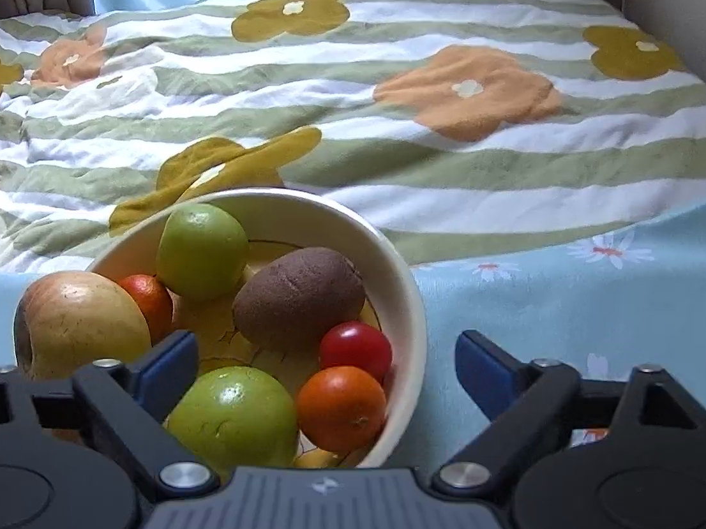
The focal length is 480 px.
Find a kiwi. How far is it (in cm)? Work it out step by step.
Location: (308, 291)
Edges: (244, 336), (352, 264)
Apparent size = √((352 − 244)² + (336 − 264)²) = 130 px
Physical size ≈ 6.3 cm
Depth = focal length × physical size ÷ apparent size = 480 × 6.3 ÷ 130 = 23.3 cm
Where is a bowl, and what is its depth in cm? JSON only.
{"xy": [279, 222], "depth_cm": 27.7}
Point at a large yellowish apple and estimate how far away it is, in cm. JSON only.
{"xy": [74, 320], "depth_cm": 17.1}
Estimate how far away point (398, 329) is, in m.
0.216
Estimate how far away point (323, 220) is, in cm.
26.3
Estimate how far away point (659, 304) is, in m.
0.219
